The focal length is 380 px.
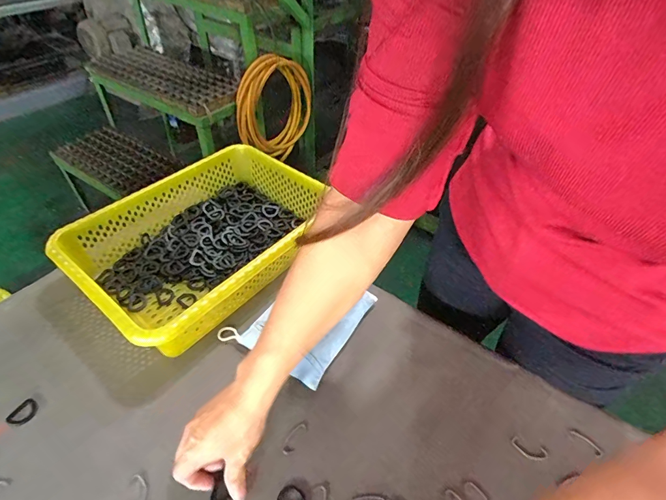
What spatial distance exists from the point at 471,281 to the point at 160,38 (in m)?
2.29

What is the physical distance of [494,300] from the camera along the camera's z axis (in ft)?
1.70

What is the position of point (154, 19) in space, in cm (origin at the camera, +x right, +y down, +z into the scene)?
(-94.8, -122.3, 199.4)

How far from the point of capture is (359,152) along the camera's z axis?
0.30 m

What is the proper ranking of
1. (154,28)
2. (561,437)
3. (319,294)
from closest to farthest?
(319,294)
(561,437)
(154,28)

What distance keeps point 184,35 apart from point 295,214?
2.20m

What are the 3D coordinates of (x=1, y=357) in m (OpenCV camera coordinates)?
(-0.414, 0.134, 0.470)

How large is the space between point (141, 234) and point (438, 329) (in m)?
0.48

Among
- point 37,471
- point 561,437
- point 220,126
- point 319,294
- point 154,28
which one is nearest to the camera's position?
point 319,294

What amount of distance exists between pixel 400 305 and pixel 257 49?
1200 mm

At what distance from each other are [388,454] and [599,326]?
251 mm

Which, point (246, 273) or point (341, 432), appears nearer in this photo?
point (341, 432)

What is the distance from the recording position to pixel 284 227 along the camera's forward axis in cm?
64.4

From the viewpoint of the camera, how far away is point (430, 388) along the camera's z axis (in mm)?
460

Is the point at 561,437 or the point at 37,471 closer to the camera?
the point at 37,471

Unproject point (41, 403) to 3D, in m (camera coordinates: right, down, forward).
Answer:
(-0.339, 0.178, 0.436)

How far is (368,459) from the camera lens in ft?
1.32

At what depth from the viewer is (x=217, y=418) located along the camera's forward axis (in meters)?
0.35

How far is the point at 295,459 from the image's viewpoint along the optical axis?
0.40 metres

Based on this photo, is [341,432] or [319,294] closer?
[319,294]

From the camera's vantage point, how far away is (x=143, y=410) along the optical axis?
1.419ft

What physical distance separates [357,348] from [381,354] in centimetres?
3.3

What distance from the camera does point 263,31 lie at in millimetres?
1346
